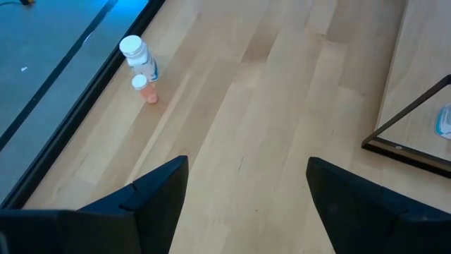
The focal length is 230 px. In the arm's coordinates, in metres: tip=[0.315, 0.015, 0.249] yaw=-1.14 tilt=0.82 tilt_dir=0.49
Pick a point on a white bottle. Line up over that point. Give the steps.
White bottle: pixel (137, 57)
Going straight down, the gripper lands at: (246, 220)
Offset right in the image ≈ -0.180 m
Offset up in the image ≈ 0.259 m
Image right, in the arm's axes = (cos(yaw), sin(yaw)) = (cos(-1.14), sin(-1.14)) = (0.418, -0.909)
Image up, in the arm's axes = (-sin(yaw), cos(yaw)) = (0.909, 0.418)
Move = offset right × image right + offset up × image up = -0.180 × (0.418, -0.909) + 0.259 × (0.909, 0.418) = (0.160, 0.272) m
Target = tip + move = (0.315, 0.015) + (0.160, 0.272) = (0.475, 0.287) m
Length of the move = √(0.160² + 0.272²) = 0.316 m
Lined up to begin with (within 0.02 m)? 0.316 ≥ 0.02, so no
